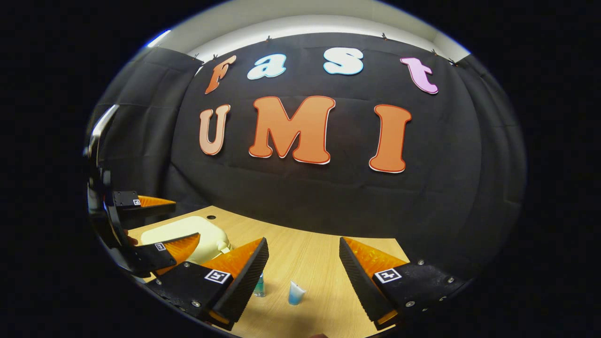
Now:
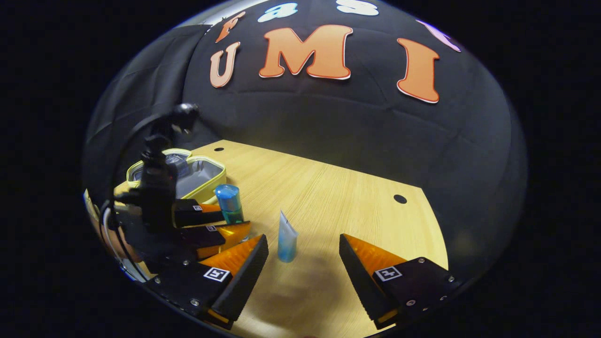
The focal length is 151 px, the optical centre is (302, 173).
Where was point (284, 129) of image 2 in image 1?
[273, 205]
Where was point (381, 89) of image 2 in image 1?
[355, 170]
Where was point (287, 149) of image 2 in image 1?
[276, 220]
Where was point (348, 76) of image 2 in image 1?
[328, 160]
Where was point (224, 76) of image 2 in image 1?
[215, 144]
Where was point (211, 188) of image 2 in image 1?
hidden
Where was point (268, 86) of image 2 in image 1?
[257, 165]
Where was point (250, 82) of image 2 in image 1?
[240, 157]
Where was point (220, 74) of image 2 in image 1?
[211, 140]
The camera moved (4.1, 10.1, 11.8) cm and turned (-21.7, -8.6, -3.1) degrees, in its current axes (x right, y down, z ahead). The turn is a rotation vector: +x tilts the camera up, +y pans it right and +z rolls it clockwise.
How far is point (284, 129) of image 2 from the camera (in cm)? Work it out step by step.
In image 1: (273, 205)
Lens distortion: too large to triangulate
Depth by eye: about 59.4 cm
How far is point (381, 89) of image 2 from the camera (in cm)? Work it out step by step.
In image 1: (355, 170)
Lens distortion: too large to triangulate
Depth by eye: about 35.6 cm
